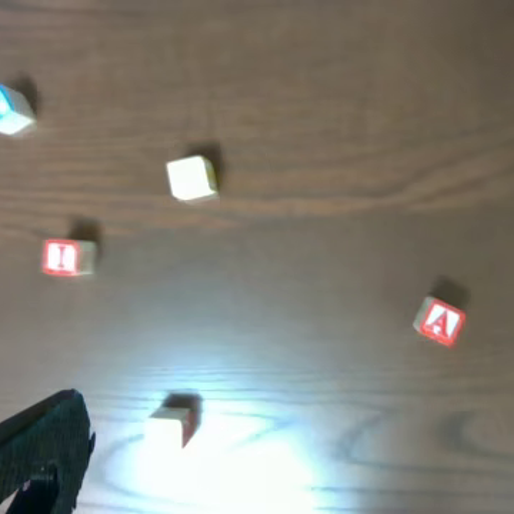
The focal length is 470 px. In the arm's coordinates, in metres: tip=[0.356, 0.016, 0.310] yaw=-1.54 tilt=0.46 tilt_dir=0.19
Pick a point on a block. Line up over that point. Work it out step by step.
Block: pixel (440, 321)
Spot straight below the gripper: (335, 302)
Offset right in the image ≈ 0.087 m
Offset up in the image ≈ -0.013 m
Image right, in the arm's axes = (cos(yaw), sin(yaw)) = (cos(-1.54), sin(-1.54)) = (0.031, -1.000)
Image up, in the arm's axes = (-sin(yaw), cos(yaw)) = (1.000, 0.031)
Move = offset right * image right + offset up * image up = 0.087 * (0.031, -1.000) + (-0.013) * (1.000, 0.031) = (-0.010, -0.087) m
Goal = tip + move = (0.356, 0.016) + (-0.010, -0.087) = (0.346, -0.071) m
Length of the move = sqrt((-0.010)^2 + (-0.087)^2) = 0.088 m
Lined up before the move (within 0.02 m)? 0.088 >= 0.02, so no
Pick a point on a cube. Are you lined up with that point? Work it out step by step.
Cube: pixel (2, 106)
Spot straight below the gripper: (335, 302)
Offset right in the image ≈ -0.293 m
Offset up in the image ≈ 0.170 m
Image right, in the arm's axes = (cos(yaw), sin(yaw)) = (cos(-1.54), sin(-1.54)) = (0.031, -1.000)
Image up, in the arm's axes = (-sin(yaw), cos(yaw)) = (1.000, 0.031)
Move = offset right * image right + offset up * image up = -0.293 * (0.031, -1.000) + 0.170 * (1.000, 0.031) = (0.161, 0.298) m
Goal = tip + move = (0.356, 0.016) + (0.161, 0.298) = (0.517, 0.314) m
Length of the move = sqrt(0.161^2 + 0.298^2) = 0.339 m
Lined up (within 0.02 m)? 0.339 >= 0.02, so no
